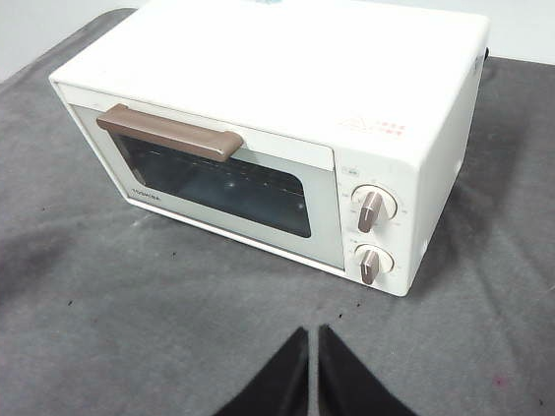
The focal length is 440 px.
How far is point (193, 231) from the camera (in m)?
0.548
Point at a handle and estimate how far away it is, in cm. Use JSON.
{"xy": [212, 145], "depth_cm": 34.6}
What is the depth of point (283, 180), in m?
0.382
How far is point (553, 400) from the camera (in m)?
0.382
